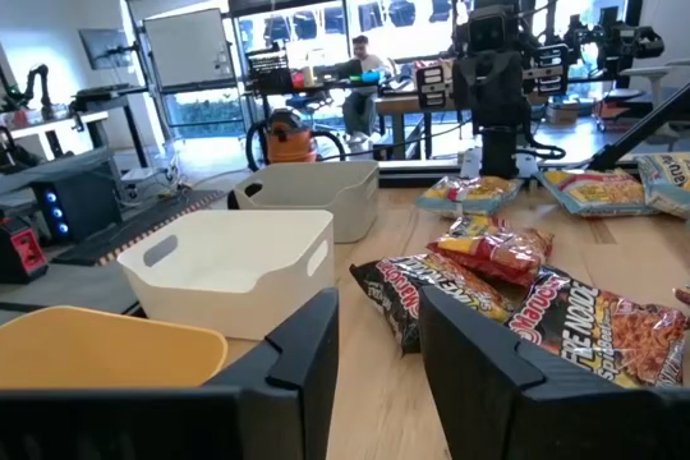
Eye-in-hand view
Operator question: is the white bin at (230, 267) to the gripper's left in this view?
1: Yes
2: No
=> 1
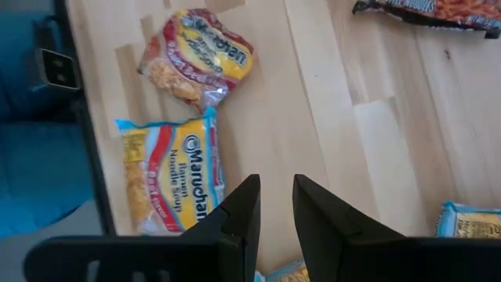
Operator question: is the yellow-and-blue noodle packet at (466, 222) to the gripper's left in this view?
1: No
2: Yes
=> 1
